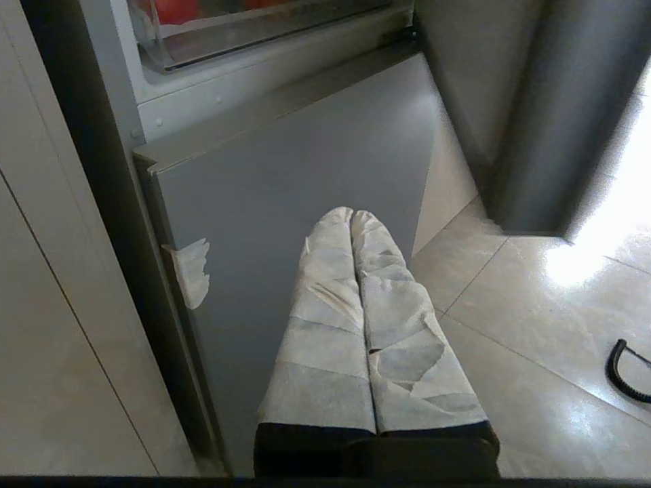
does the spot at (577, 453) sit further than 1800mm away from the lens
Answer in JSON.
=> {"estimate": false}
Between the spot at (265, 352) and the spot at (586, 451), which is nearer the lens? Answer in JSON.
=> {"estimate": "spot at (265, 352)"}
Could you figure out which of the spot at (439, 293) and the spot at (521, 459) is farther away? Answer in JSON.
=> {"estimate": "spot at (439, 293)"}
